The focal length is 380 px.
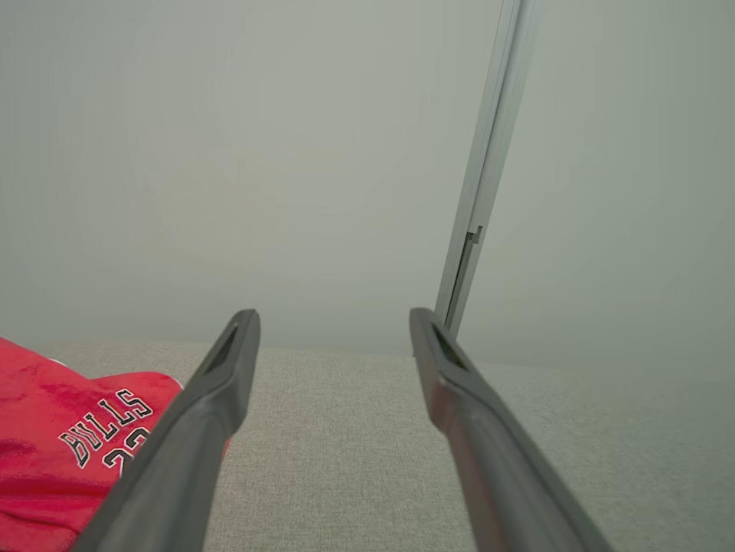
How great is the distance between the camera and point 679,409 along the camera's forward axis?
1.515ft

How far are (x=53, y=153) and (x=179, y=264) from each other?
266 millimetres

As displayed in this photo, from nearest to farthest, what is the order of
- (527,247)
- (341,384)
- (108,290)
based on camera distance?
(341,384) < (108,290) < (527,247)

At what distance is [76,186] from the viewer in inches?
23.25

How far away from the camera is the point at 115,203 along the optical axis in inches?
24.05

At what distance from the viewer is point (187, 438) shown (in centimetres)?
6.7

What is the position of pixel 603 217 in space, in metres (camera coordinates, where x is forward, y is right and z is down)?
(0.759, 0.460, -0.114)

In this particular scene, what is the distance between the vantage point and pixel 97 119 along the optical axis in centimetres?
56.2

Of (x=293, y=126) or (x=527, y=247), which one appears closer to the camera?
(x=293, y=126)

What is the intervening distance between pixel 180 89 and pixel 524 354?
83.6 cm

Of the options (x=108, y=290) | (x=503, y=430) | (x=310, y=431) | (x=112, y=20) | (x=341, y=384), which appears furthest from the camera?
(x=108, y=290)

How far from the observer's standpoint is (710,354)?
2.972ft

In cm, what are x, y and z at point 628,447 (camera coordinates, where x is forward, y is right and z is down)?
(36.8, 24.6, 16.2)

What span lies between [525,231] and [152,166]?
0.687 m

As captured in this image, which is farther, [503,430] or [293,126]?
[293,126]

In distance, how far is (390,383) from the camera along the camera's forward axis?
42.0 cm

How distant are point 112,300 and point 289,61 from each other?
1.723ft

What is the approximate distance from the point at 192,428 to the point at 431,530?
0.794 feet

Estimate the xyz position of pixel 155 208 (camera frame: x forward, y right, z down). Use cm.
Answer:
(62.5, -36.6, -11.5)

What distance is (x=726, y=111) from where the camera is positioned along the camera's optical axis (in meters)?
0.713

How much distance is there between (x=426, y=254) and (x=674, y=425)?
1.413 feet

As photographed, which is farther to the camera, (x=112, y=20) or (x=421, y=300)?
(x=421, y=300)

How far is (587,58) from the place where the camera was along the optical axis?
654mm
